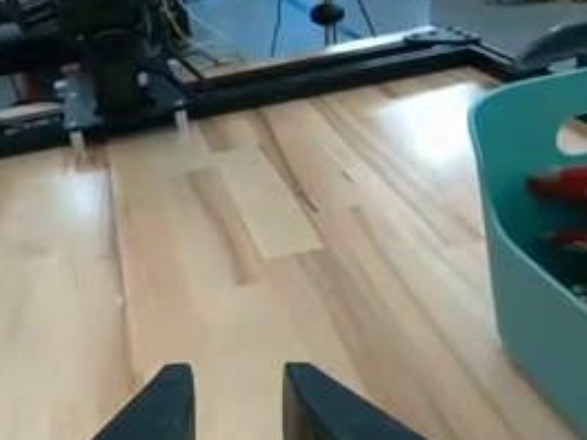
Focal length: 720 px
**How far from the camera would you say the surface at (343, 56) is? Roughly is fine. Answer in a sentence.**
The z-distance from the camera to the surface at (343, 56) is 33in.

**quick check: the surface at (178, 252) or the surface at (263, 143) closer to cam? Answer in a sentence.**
Of the surface at (178, 252) and the surface at (263, 143), nearest the camera position is the surface at (178, 252).

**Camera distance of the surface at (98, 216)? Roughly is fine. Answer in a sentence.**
The distance between the lens and the surface at (98, 216) is 22in.

